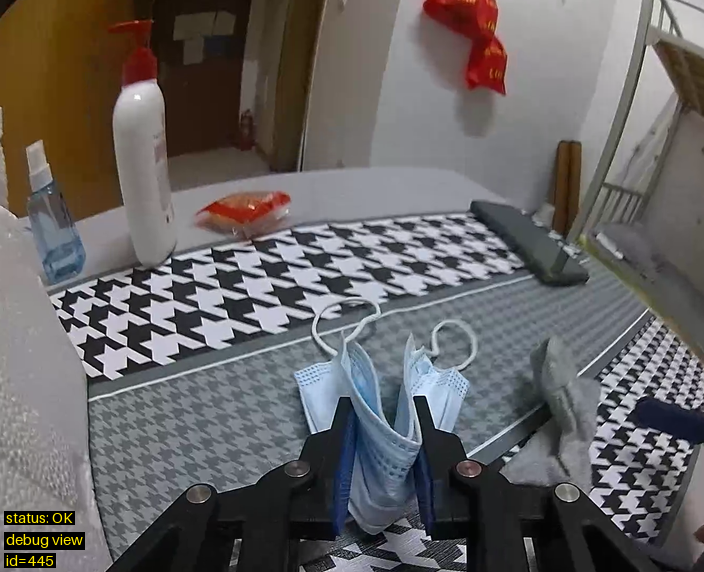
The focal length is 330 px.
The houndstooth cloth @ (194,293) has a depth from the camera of 21 centimeters.
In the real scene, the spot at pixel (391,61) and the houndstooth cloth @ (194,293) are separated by 121 centimeters, point to point.
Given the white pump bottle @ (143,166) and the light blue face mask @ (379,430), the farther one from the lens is the white pump bottle.
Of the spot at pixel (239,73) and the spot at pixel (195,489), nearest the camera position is the spot at pixel (195,489).
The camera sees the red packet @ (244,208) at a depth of 27 centimeters.
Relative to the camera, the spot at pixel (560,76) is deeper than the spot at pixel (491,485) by 126 centimeters.
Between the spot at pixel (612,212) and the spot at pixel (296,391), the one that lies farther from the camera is the spot at pixel (612,212).
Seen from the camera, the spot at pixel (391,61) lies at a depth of 102 centimeters.
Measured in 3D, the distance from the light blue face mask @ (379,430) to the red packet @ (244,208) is 23 centimeters.
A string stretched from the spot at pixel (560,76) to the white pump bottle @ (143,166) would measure 210 centimeters.
